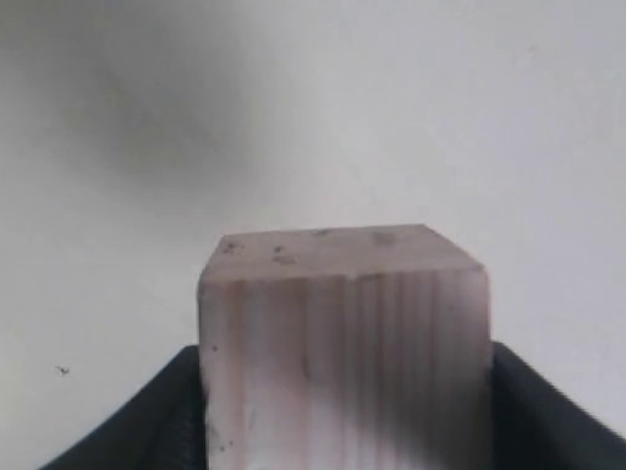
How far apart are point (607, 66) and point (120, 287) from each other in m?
0.17

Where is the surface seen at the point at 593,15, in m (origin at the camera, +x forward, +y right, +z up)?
(0.186, 0.088, 0.069)

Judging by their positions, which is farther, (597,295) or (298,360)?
(597,295)

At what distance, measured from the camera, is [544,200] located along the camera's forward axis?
0.638ft

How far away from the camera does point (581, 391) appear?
205mm

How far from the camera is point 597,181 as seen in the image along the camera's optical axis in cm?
19.4

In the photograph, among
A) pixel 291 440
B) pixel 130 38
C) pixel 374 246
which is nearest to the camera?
pixel 291 440

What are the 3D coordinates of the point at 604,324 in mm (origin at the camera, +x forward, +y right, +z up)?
(202, 98, -30)

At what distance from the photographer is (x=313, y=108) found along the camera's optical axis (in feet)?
0.62

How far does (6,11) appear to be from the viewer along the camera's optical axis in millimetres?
181

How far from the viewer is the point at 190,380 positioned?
0.10m

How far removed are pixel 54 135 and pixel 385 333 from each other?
0.449 feet

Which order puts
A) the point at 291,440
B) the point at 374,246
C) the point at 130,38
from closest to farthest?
the point at 291,440, the point at 374,246, the point at 130,38

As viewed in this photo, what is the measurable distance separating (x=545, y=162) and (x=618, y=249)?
1.52 inches

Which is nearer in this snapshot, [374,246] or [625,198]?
[374,246]

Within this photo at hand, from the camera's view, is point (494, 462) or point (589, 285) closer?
point (494, 462)

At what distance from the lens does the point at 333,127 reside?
0.19 metres

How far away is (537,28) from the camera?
186 mm

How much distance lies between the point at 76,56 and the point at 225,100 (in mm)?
45

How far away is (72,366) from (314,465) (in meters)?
0.14

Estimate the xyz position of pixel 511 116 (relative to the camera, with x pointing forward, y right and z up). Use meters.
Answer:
(0.190, 0.063, 0.038)

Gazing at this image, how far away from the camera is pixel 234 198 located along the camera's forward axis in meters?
0.19
